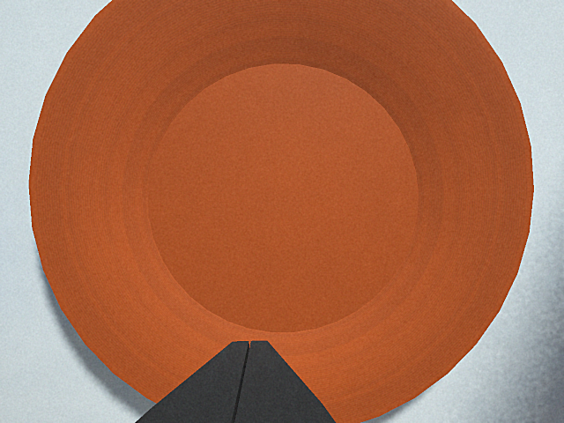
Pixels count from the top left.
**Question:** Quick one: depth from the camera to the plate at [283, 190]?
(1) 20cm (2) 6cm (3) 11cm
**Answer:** 1

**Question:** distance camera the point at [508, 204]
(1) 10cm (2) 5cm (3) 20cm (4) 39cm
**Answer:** 3

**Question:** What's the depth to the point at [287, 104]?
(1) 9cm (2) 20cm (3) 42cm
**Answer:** 2

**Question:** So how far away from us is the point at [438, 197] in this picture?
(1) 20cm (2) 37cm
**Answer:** 1

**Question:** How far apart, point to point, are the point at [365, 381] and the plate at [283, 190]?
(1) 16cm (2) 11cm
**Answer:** 2

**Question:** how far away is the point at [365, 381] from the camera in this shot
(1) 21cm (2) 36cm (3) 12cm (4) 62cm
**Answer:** 1

